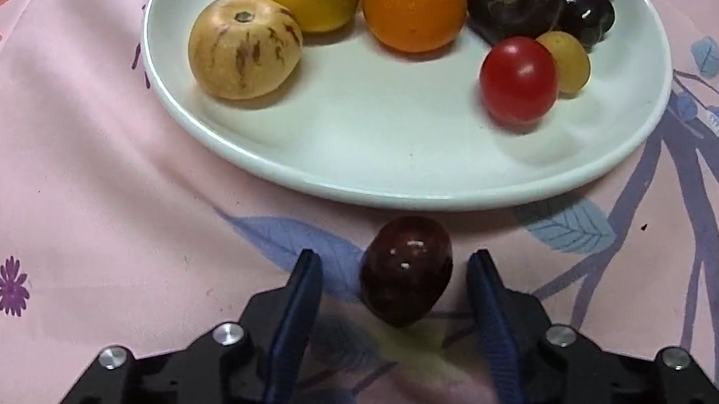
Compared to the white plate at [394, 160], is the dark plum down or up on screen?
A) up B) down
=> B
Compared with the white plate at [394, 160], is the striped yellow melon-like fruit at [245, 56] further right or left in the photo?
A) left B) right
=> A
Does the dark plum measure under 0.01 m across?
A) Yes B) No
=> B
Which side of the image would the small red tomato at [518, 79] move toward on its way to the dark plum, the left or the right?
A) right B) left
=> B
